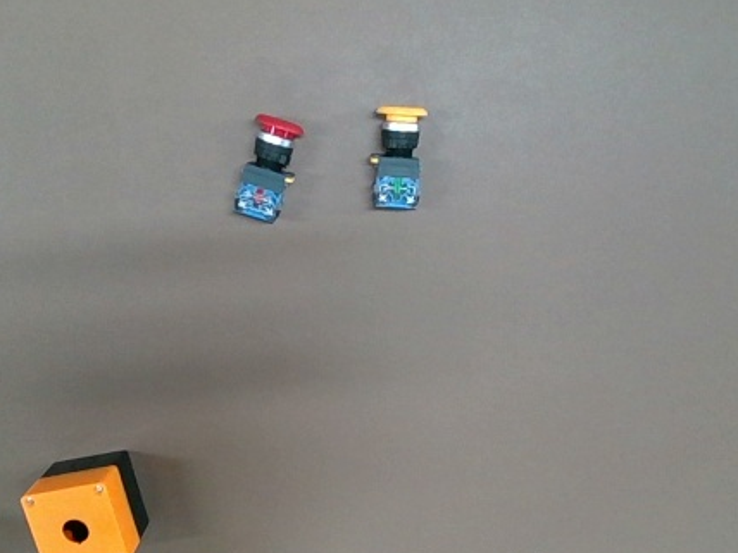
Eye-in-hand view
The estimated depth of the red button seen at (266, 169) from the camera is 51.8cm.
The estimated depth of the spot at pixel (657, 436) from the camera is 59.7cm.
The range from the camera to the spot at pixel (28, 216) is 54.2cm.
Seen from the camera, the spot at pixel (411, 229) lies at a depth of 55.6cm.
The actual distance between the spot at pixel (538, 490) and the red button seen at (266, 169) is close to 37.4cm.
The estimated distance from the spot at pixel (626, 464) to the spot at pixel (657, 436) is 3.7cm.
